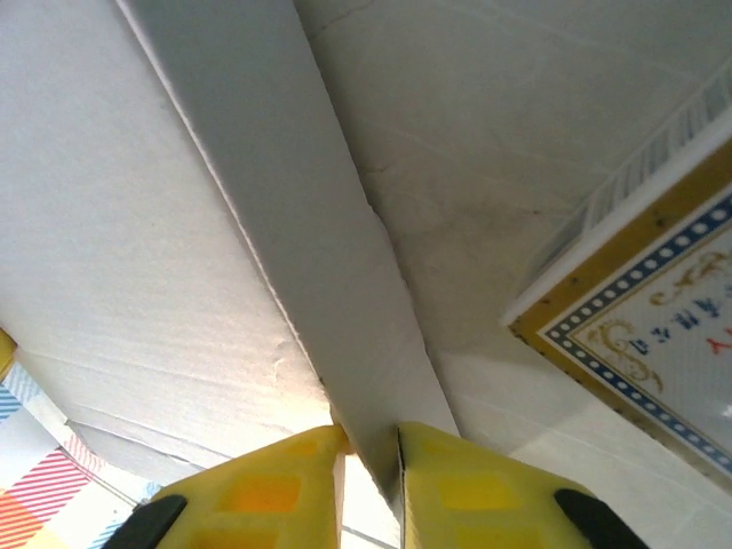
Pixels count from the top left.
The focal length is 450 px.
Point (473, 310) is 0.000 metres above the table.
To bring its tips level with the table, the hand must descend 0.024 metres.
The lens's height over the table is 0.066 metres.
